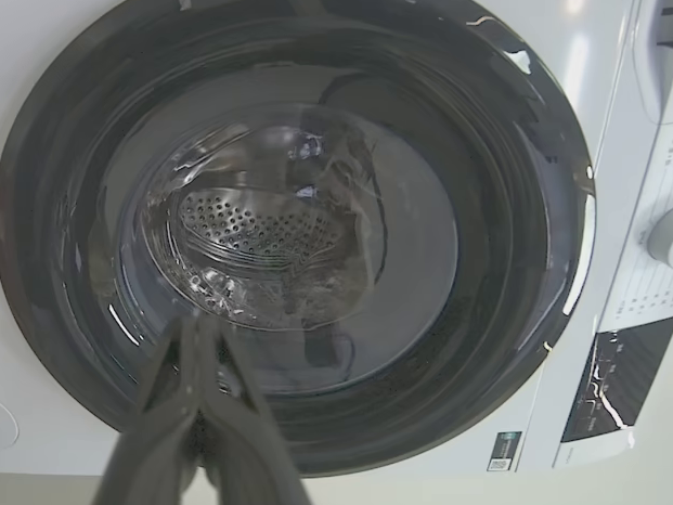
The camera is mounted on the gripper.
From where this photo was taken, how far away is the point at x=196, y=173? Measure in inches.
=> about 19 in
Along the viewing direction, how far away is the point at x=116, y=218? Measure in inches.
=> about 18 in
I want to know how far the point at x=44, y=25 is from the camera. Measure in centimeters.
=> about 39 cm
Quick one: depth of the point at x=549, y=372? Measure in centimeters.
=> about 63 cm
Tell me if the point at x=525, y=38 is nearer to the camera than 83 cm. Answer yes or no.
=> yes
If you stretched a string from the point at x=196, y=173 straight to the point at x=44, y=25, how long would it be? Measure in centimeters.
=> about 17 cm
